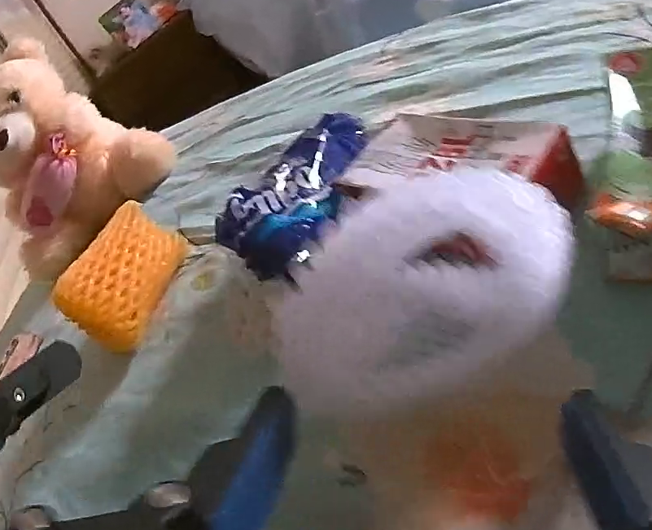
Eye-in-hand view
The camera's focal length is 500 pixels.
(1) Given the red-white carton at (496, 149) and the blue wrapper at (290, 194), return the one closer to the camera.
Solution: The red-white carton
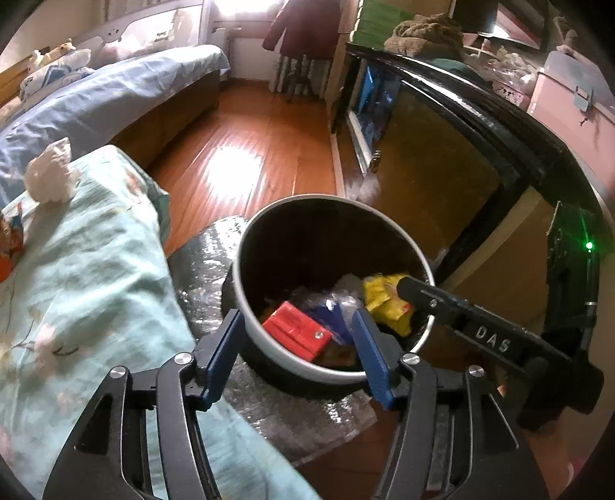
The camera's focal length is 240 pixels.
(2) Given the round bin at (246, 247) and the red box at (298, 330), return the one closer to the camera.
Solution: The red box
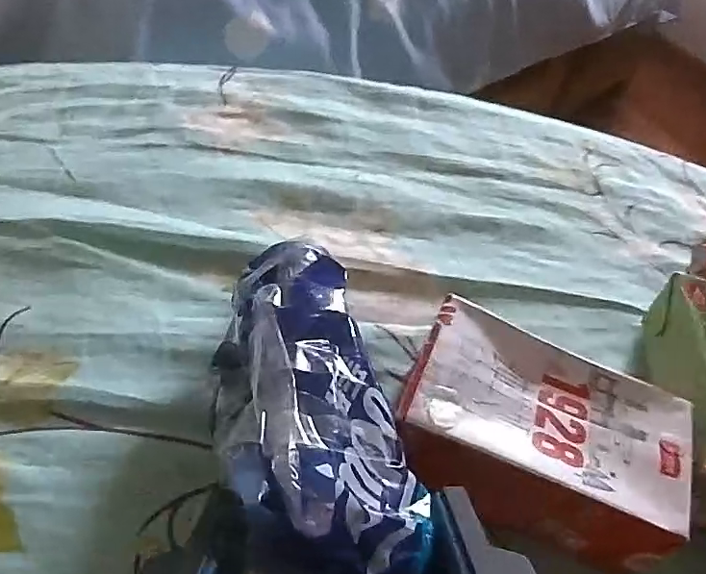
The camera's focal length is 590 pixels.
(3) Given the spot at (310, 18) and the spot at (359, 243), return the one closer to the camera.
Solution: The spot at (359, 243)
